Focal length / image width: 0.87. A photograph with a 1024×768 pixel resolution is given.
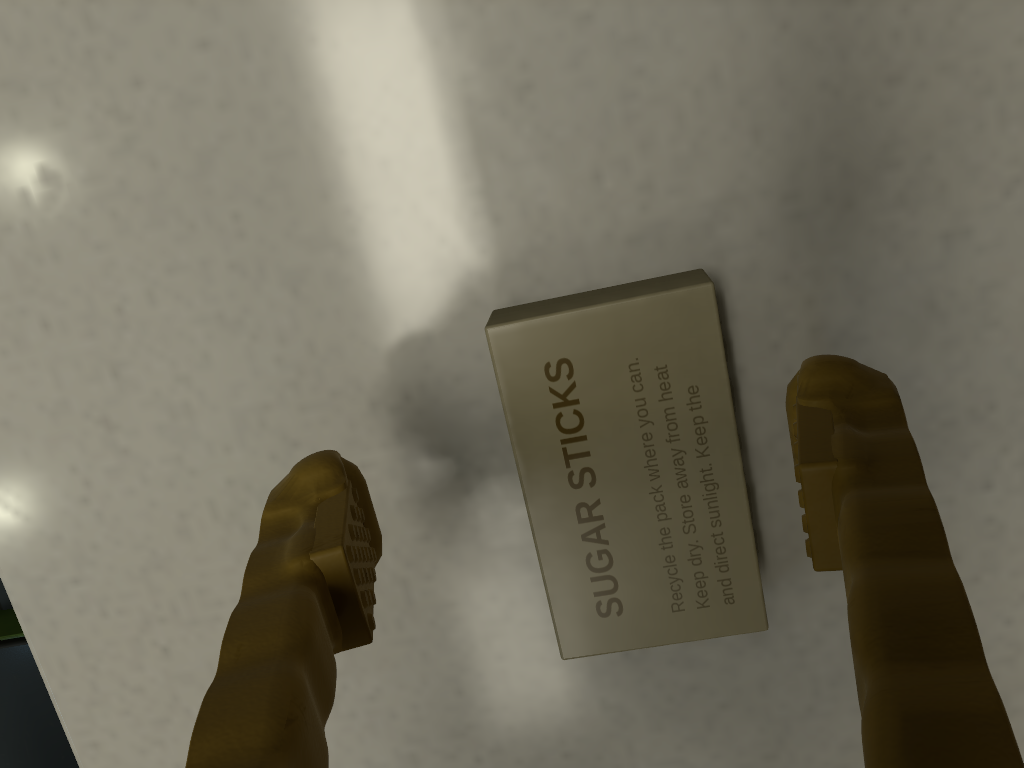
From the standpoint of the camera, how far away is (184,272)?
0.21 m

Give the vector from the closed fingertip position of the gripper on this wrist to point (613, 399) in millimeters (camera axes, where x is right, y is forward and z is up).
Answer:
(10, 24, 12)

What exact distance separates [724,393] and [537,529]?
2.08 inches

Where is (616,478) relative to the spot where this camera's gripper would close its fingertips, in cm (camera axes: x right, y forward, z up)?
(1.1, 3.0, -0.6)

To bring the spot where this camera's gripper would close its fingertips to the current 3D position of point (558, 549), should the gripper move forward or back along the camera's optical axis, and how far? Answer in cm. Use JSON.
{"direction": "forward", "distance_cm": 3.6}

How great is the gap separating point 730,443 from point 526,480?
0.152ft

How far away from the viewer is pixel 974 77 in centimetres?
18.9

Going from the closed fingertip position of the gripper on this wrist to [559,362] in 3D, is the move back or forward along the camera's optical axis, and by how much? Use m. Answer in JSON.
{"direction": "forward", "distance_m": 0.023}

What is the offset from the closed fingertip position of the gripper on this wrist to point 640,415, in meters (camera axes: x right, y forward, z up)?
(0.016, 0.025, 0.009)

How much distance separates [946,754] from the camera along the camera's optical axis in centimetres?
7.4

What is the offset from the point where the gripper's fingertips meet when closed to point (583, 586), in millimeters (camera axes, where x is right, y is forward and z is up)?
(5, 38, -32)

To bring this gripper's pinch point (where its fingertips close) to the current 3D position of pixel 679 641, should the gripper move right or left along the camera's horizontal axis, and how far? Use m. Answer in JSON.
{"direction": "right", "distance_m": 0.028}

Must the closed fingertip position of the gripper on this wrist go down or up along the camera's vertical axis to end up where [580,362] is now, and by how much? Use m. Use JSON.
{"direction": "up", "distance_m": 0.020}

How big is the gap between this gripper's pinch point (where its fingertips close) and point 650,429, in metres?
0.03

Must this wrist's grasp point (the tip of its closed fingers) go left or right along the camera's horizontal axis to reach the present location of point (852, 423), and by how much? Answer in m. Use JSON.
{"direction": "right", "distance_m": 0.042}

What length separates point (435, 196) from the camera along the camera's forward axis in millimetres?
205

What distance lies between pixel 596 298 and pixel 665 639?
0.273ft

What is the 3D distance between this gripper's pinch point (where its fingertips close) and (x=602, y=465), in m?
0.03

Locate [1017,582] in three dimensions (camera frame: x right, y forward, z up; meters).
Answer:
(0.125, 0.221, -0.049)

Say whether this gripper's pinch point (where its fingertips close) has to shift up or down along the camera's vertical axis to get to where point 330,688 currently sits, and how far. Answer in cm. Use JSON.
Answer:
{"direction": "down", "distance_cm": 2.7}
